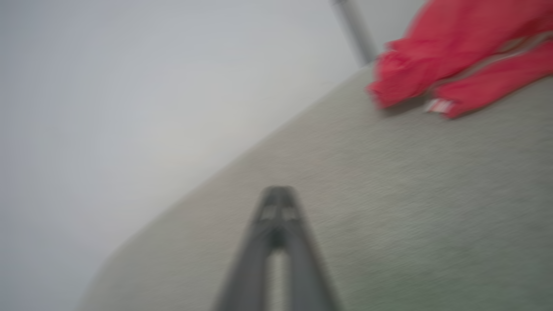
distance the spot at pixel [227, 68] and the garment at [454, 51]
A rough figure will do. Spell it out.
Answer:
Forty-five centimetres
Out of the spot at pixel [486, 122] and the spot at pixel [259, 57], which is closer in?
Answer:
The spot at pixel [486, 122]
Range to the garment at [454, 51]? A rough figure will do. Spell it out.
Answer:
Nineteen centimetres
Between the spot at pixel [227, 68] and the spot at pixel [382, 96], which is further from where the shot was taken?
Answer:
The spot at pixel [227, 68]
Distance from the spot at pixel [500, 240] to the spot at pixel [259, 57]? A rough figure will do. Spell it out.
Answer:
Fifty-two centimetres
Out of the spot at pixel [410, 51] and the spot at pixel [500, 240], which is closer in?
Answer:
The spot at pixel [500, 240]
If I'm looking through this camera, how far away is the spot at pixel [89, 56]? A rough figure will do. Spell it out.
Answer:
Forty-five centimetres
